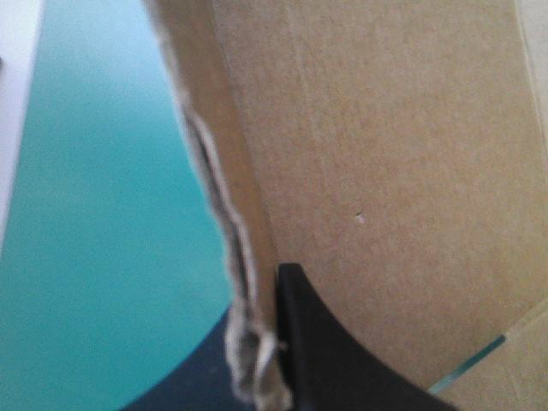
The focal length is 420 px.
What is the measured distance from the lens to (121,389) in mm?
397

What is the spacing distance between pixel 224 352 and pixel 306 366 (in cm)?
1.5

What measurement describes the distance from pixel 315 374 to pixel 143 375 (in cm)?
37.0

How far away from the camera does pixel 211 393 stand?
2.46 inches

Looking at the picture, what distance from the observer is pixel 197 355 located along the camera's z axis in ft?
0.245

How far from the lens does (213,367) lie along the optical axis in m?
0.070

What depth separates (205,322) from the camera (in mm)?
355

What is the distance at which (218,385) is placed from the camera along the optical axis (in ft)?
0.211

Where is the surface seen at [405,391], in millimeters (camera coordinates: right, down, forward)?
(19, 30, 61)

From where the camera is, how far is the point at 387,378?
65 millimetres

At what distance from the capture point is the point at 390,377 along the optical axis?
0.216ft

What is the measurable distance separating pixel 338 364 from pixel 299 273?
1.46 inches

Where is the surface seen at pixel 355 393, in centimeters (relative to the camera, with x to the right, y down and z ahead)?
(1.2, 3.0, 6.1)
